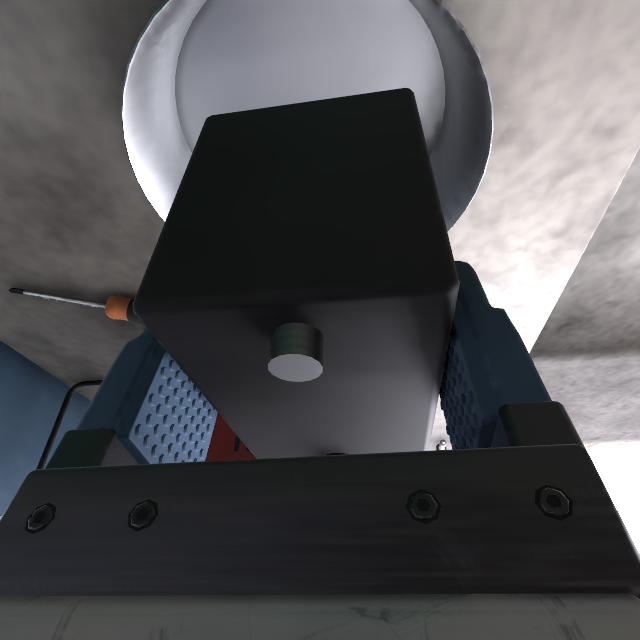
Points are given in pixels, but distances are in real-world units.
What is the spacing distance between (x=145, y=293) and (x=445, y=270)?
0.208 ft

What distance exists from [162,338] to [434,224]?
0.219 ft

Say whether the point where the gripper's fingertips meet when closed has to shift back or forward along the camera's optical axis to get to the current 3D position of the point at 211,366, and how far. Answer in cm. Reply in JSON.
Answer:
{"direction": "back", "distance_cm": 2.7}

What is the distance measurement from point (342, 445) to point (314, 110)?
0.374ft

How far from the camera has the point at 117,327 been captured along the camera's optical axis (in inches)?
19.91

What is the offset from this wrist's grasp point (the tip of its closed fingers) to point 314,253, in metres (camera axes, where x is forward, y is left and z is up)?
(-0.044, 0.001, 0.015)

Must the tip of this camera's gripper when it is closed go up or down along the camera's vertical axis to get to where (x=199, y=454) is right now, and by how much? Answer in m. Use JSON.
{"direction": "down", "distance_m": 0.038}

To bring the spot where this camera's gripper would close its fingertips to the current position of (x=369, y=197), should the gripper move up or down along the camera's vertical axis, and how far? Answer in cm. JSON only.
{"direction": "up", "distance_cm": 3.0}

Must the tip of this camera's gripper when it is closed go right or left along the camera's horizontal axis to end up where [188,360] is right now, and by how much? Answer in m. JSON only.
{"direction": "left", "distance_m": 0.033}

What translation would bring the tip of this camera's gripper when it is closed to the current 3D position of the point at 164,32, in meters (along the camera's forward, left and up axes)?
(0.079, 0.081, 0.151)

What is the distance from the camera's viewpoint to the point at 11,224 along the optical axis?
36.8 cm

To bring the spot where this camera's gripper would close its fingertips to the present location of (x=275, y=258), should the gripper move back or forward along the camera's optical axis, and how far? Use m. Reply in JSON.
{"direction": "back", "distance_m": 0.043}

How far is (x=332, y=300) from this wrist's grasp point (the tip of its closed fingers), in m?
0.050

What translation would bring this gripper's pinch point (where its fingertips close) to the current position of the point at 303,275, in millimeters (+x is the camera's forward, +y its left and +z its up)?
(-47, 3, 10)

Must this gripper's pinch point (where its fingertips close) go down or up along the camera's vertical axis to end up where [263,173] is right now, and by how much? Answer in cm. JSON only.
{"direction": "up", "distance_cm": 4.0}

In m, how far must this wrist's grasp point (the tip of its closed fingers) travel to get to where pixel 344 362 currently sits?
0.033

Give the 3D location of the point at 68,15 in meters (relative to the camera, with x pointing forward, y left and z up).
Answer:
(0.236, 0.147, 0.178)

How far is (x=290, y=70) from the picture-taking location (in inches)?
10.14

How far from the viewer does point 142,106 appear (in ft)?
0.779

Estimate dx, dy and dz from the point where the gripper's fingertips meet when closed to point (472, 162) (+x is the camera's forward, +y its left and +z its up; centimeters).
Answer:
(12.7, -9.8, 10.2)
